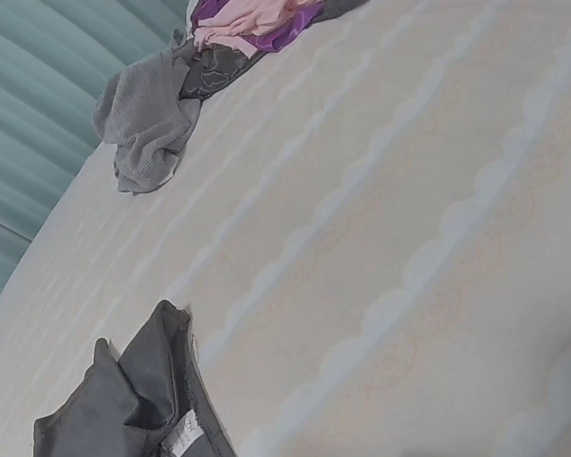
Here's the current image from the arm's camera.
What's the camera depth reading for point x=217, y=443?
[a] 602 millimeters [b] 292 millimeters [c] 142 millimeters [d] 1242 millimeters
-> c
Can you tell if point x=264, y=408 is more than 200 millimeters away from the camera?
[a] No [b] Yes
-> a
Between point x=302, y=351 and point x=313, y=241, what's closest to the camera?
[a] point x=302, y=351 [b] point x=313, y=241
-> a
